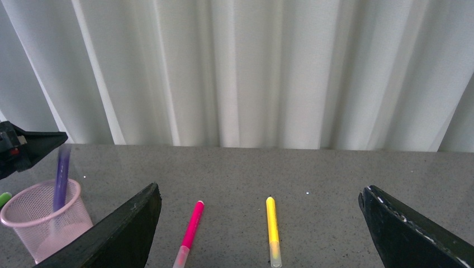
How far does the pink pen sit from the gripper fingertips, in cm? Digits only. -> 32.4
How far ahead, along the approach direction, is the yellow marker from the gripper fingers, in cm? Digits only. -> 14.3
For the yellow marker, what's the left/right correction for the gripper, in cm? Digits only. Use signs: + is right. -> 4.4
